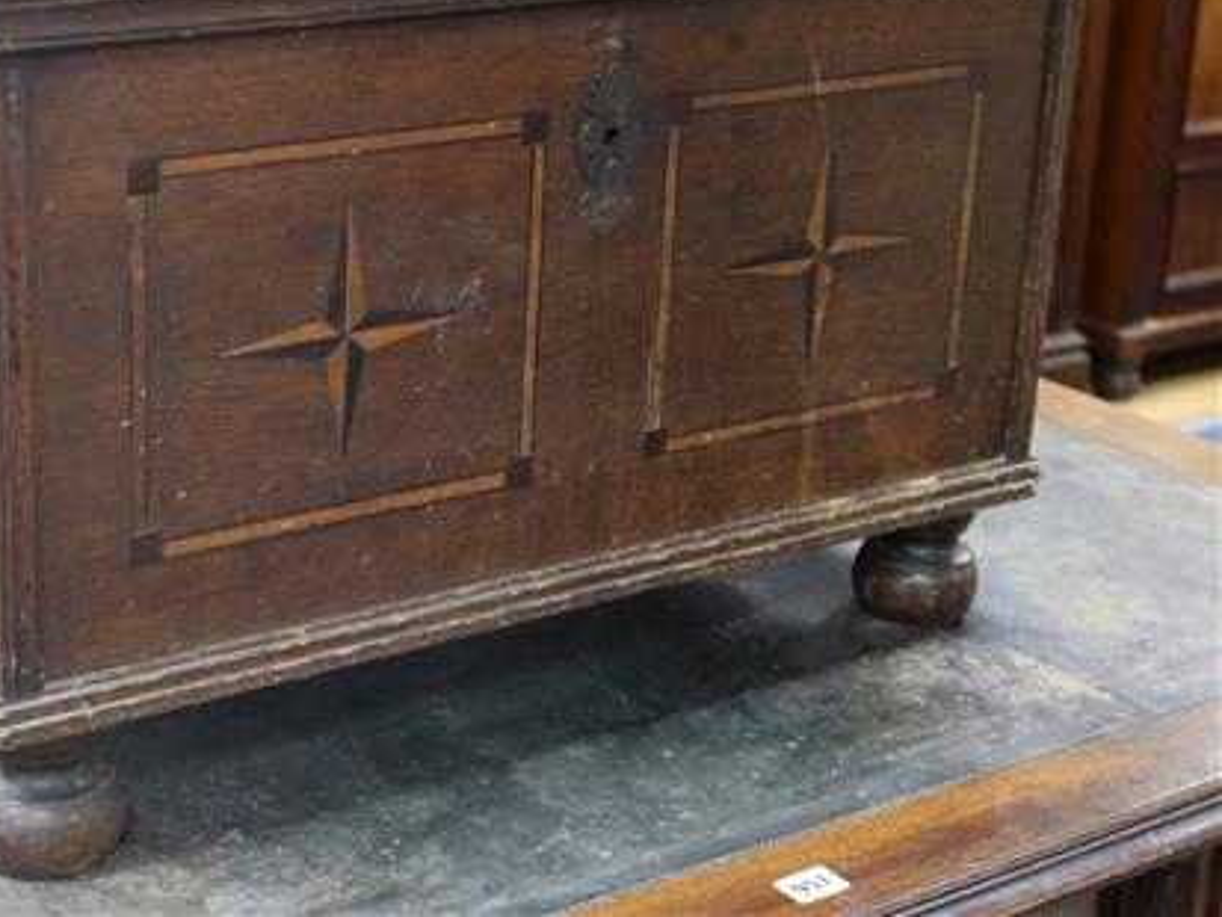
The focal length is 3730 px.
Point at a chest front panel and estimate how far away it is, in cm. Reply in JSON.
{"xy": [510, 285], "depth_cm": 196.3}
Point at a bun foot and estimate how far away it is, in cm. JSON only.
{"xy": [45, 811], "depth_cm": 192.3}
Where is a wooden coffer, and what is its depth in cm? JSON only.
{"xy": [368, 235], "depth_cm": 190.2}
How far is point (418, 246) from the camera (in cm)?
192.0
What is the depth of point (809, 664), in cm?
219.4
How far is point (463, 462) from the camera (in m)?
1.974
